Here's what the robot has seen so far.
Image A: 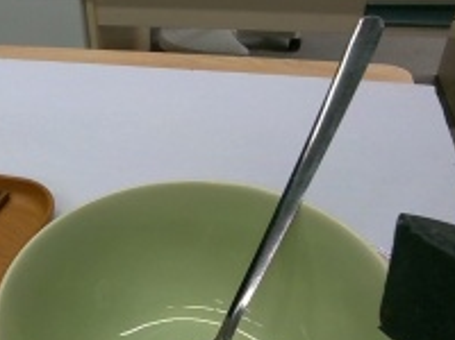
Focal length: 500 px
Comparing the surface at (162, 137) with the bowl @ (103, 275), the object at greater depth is the surface at (162, 137).
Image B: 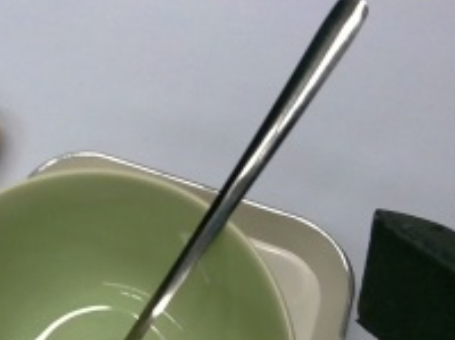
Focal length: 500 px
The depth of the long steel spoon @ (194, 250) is 15.6 cm.
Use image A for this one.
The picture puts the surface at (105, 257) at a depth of 18.3 cm.
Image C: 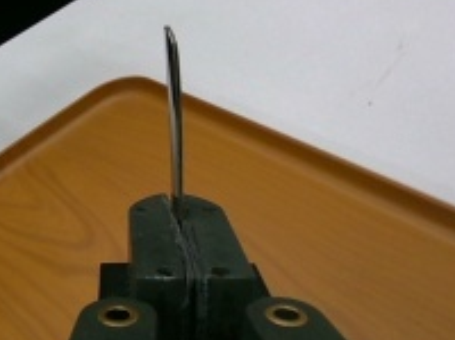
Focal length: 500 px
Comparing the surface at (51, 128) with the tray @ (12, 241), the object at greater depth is the surface at (51, 128).
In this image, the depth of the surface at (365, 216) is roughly 25.9 cm.
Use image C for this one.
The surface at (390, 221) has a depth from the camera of 25.5 cm.
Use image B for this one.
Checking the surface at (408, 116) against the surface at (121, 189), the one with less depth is the surface at (121, 189).
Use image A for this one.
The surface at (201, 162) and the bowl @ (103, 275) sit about 15.8 cm from each other.
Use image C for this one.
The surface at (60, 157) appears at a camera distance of 33.7 cm.
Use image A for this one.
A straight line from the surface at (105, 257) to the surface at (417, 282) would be 12.1 cm long.
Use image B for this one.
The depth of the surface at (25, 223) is 16.4 cm.
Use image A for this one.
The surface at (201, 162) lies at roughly 33.2 cm from the camera.
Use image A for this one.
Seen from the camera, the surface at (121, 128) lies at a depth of 36.7 cm.
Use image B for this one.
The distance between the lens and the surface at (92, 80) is 28.6 cm.
